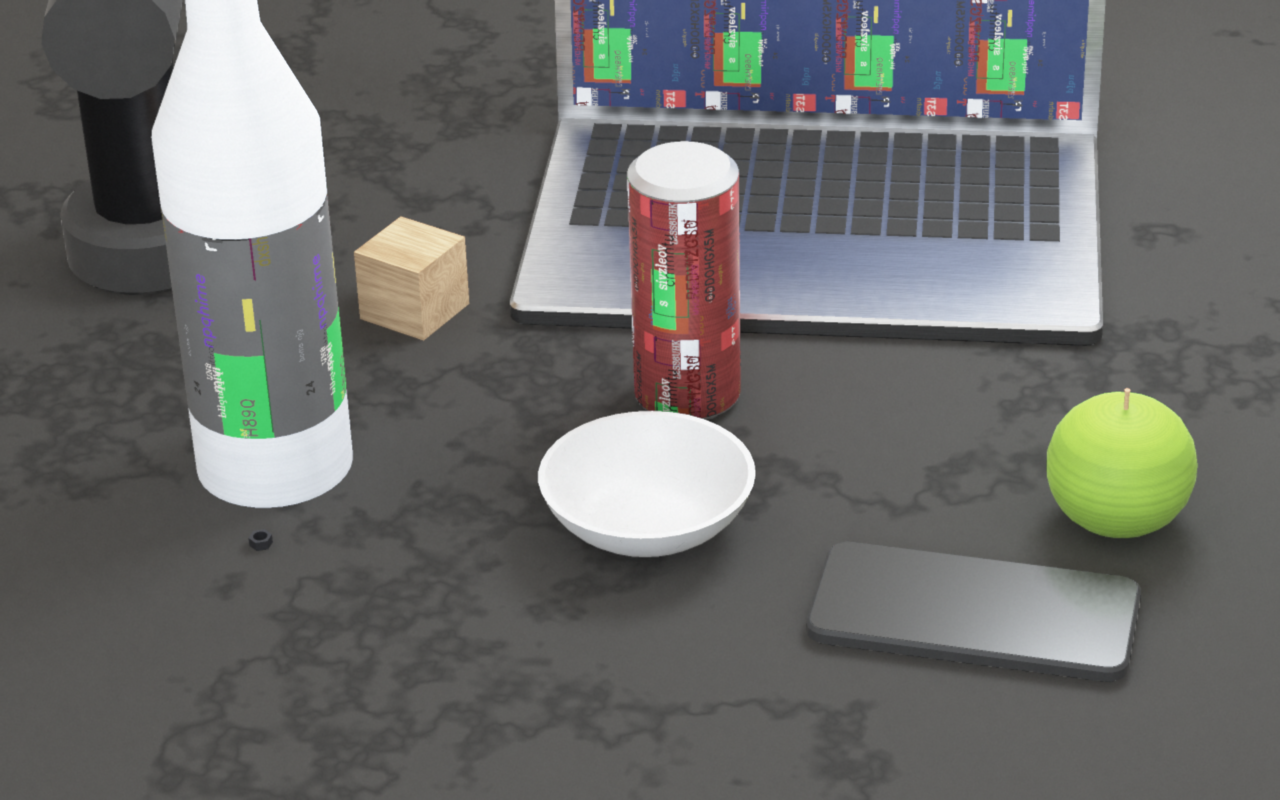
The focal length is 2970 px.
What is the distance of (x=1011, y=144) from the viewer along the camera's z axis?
1.666 m

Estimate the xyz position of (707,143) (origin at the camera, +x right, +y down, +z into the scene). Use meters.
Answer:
(0.038, -0.145, 1.676)

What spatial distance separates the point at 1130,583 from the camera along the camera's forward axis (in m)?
1.344

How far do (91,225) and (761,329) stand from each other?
0.360m

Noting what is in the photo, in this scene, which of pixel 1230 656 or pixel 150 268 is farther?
pixel 150 268

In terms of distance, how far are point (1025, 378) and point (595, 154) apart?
0.307 m

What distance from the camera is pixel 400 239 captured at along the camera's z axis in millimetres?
1544

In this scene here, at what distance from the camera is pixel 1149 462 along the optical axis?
1.345 meters

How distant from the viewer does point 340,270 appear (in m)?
1.599

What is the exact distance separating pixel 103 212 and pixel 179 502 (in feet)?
0.729

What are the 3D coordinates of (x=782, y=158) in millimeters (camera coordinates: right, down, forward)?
(80, -135, 1660)

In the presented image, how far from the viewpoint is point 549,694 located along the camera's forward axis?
4.275 feet

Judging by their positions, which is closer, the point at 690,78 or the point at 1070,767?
the point at 1070,767

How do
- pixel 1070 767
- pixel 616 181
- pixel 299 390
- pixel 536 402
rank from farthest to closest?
pixel 616 181 → pixel 536 402 → pixel 299 390 → pixel 1070 767

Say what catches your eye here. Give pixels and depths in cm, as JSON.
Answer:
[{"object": "cube", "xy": [412, 278], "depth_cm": 152.1}, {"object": "nut", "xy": [260, 540], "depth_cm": 139.3}]

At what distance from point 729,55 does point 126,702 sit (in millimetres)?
566

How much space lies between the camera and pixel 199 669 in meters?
1.323

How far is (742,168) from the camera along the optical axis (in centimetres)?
165.2
